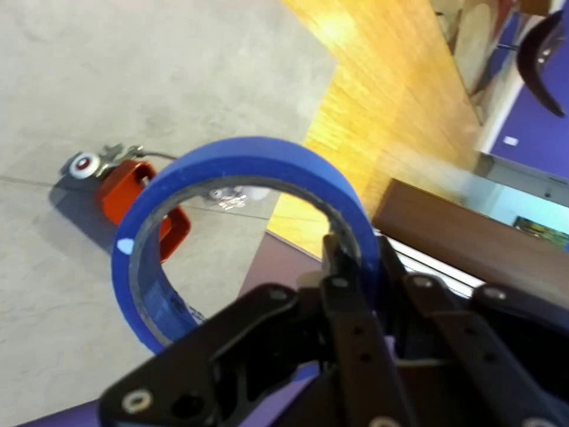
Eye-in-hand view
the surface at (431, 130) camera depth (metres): 3.4
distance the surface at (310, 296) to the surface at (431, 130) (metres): 3.5
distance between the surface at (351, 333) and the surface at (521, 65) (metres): 4.4
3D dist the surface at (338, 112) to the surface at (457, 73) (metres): 1.6
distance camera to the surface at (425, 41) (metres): 2.6
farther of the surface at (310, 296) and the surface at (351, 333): surface at (310, 296)
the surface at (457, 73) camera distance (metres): 3.3
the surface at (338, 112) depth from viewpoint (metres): 2.2
